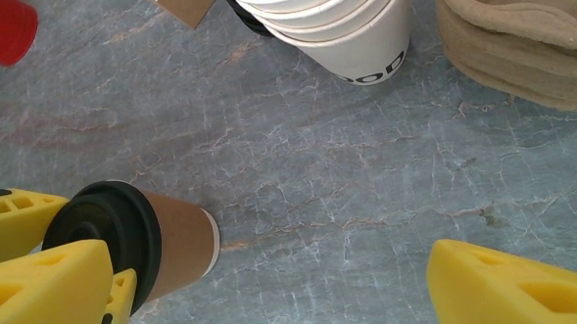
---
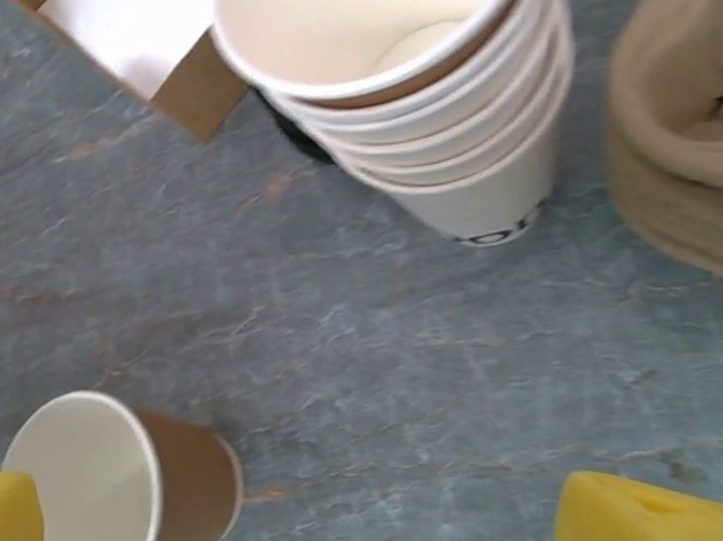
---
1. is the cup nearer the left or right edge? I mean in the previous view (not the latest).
Left
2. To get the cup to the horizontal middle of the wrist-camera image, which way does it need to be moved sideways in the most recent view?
Right
